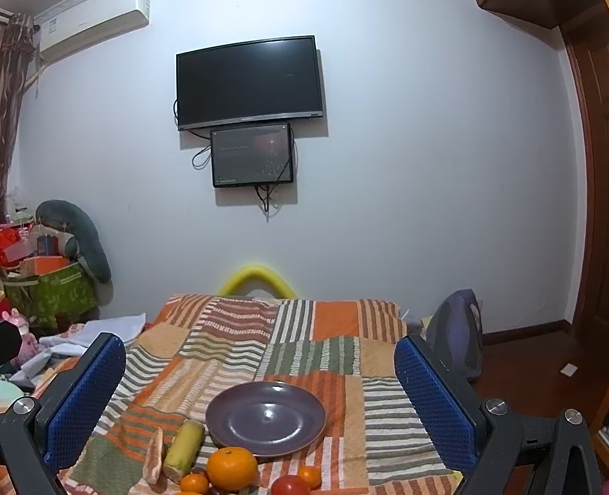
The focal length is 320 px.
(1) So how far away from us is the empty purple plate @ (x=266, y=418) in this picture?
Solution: Around 478 millimetres.
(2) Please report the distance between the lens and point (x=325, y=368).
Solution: Roughly 621 millimetres.
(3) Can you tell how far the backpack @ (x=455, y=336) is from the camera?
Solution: I'd say 1410 millimetres.
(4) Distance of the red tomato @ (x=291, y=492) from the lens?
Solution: Approximately 303 millimetres.
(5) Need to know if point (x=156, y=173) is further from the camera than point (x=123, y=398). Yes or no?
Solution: yes
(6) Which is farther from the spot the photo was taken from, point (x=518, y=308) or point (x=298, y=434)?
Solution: Point (x=518, y=308) lies farther out.
